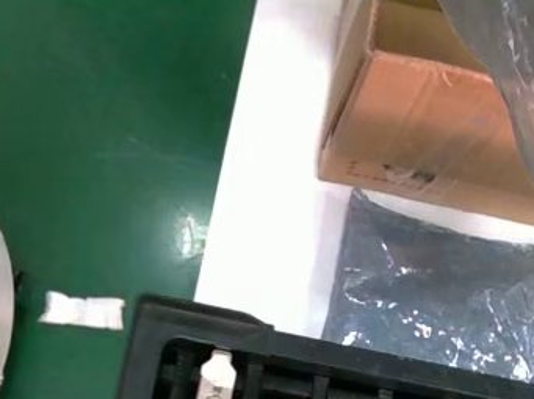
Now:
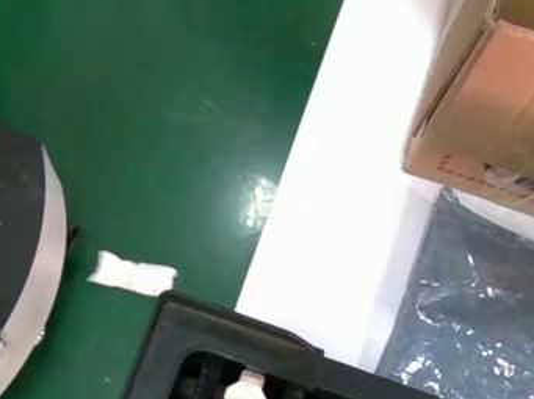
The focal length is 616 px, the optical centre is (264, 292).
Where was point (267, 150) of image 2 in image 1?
[193, 178]
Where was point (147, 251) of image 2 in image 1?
[93, 286]
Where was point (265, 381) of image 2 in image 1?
[232, 356]
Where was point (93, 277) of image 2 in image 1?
[43, 318]
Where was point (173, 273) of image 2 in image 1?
[120, 303]
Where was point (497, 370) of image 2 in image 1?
[417, 333]
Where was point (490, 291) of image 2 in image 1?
[404, 270]
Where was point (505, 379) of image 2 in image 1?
[424, 340]
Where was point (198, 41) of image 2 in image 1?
[114, 82]
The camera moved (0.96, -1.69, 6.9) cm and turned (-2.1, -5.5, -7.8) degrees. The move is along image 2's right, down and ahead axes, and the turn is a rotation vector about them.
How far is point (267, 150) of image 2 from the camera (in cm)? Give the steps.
Same point in image 1: (193, 178)
Lens distortion: small
Without the rotation = (193, 178) rotated by (2.1, 5.5, 7.8) degrees = (270, 151)
Shift in x = 270 - 267 = 3 px, too small to triangulate
Depth ≈ 125.0 cm
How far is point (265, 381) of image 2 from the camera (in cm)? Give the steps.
Same point in image 1: (232, 356)
Lens distortion: small
Without the rotation = (232, 356) rotated by (2.1, 5.5, 7.8) degrees = (284, 332)
Shift in y = 332 - 381 = -49 px
Pixels from centre = 332 - 292 = 40 px
Depth = (focal length × move down - pixels from centre × move ahead) / shift = (616 × (-1.69) - 40 × 6.9) / (-49) = (-1041.04 - 276) / (-49) = -1317.04 / (-49) = 26.9 cm
